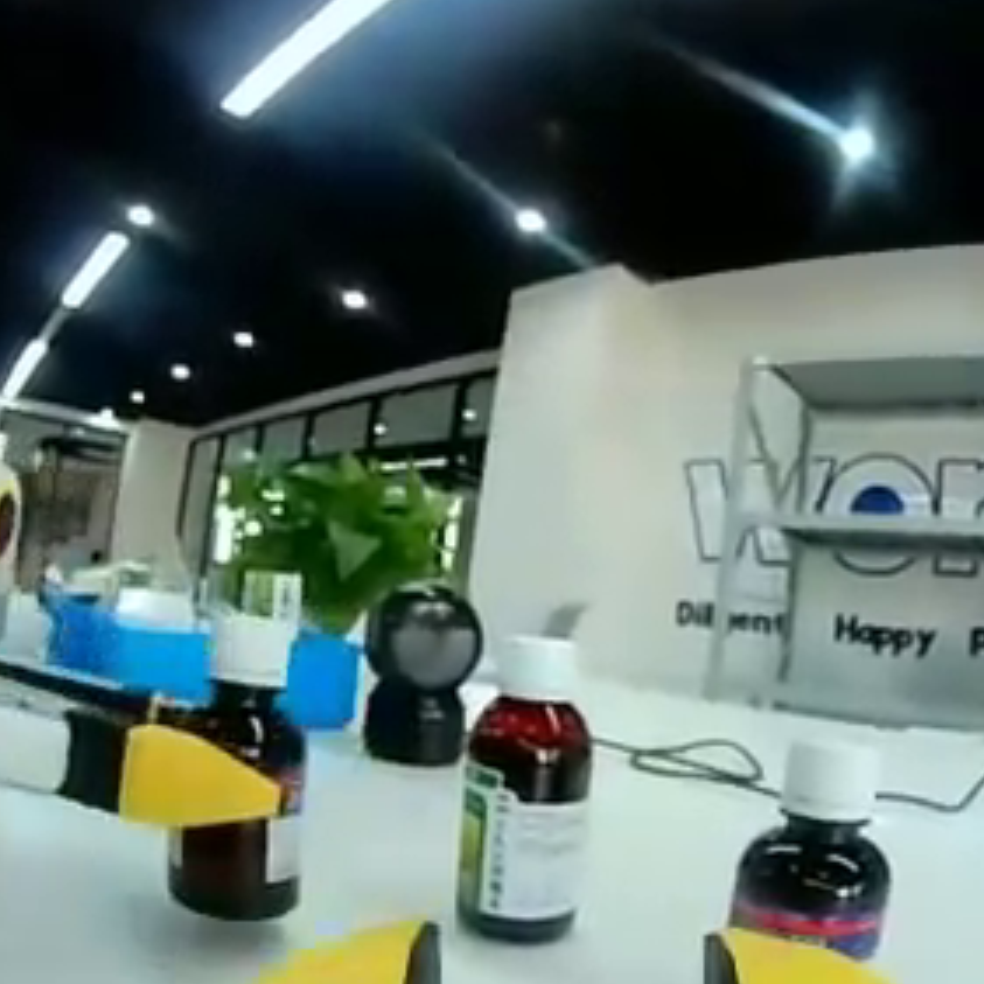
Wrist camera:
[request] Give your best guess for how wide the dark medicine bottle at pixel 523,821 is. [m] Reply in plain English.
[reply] The true width of the dark medicine bottle at pixel 523,821 is 0.043 meters.
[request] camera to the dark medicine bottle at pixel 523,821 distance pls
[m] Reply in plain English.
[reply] The dark medicine bottle at pixel 523,821 sits 0.254 meters from the camera.
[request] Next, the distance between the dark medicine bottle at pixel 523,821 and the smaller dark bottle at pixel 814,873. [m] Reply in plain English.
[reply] The smaller dark bottle at pixel 814,873 lies at a distance from the dark medicine bottle at pixel 523,821 of about 0.108 meters.
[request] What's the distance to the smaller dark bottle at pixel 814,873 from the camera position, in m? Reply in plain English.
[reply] In camera coordinates, the smaller dark bottle at pixel 814,873 has a depth of 0.189 meters.
